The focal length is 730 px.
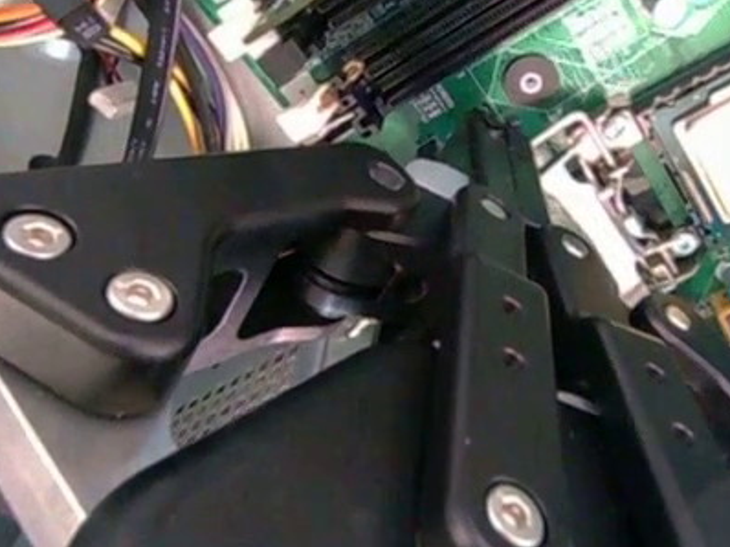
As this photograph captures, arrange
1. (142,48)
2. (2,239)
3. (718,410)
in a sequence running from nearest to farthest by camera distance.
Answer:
(2,239) < (718,410) < (142,48)

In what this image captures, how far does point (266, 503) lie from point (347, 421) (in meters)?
0.01

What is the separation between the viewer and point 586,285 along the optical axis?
0.379 ft

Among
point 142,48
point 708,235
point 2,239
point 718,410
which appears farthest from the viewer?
point 708,235

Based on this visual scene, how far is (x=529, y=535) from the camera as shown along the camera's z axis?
6.4 cm

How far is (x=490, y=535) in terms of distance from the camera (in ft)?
0.20

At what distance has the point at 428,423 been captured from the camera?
0.252 ft

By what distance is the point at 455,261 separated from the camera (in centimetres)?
9.9

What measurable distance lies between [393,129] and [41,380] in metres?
0.11

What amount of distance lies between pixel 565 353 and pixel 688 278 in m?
0.09

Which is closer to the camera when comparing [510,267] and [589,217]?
[510,267]

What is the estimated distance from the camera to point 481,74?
15.4 centimetres

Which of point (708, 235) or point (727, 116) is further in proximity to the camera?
point (708, 235)

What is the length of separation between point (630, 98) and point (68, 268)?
12.5cm

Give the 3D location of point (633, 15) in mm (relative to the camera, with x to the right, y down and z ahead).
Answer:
(56, -54, 143)

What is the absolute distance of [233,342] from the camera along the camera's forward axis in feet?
0.34

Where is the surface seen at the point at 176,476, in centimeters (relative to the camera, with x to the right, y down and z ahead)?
(-1.5, 1.7, 6.3)

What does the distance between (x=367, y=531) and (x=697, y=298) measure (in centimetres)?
14.6

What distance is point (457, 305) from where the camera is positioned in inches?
3.50

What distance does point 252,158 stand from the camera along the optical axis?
10.3 cm

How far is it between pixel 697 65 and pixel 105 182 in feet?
0.41

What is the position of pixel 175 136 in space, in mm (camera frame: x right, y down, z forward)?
(-46, -33, 177)

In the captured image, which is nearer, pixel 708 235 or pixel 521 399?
pixel 521 399
